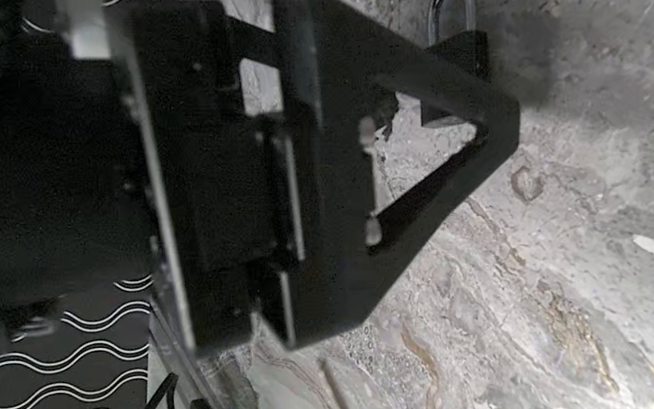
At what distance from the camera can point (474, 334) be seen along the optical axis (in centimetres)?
20.2

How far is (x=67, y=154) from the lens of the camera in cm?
12.0

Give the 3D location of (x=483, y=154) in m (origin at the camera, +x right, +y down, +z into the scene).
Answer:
(0.045, -0.013, 0.148)

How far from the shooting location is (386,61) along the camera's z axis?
11.9cm

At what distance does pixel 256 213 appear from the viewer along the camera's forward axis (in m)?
0.116

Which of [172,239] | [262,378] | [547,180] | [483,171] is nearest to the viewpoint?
[172,239]

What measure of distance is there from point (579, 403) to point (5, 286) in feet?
0.508

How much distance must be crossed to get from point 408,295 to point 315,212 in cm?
13.9

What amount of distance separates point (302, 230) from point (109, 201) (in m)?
0.041

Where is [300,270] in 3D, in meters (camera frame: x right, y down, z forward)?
(-0.005, 0.013, 0.114)

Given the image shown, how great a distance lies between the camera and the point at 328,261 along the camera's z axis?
0.383 feet

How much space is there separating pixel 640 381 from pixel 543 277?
0.044 meters

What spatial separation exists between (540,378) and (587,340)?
2.4 cm

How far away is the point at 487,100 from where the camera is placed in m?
0.145

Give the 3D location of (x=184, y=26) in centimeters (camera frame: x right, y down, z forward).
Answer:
(-2.4, -2.9, 10.4)

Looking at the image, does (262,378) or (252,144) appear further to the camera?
(262,378)

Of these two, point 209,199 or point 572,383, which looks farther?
point 572,383

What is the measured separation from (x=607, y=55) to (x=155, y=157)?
127 mm

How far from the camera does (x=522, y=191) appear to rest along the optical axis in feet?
0.594

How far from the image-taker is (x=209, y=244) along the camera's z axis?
0.112 metres

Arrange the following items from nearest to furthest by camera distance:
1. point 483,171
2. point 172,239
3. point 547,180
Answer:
point 172,239 → point 483,171 → point 547,180

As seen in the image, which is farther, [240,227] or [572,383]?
[572,383]

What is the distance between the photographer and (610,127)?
0.495 feet
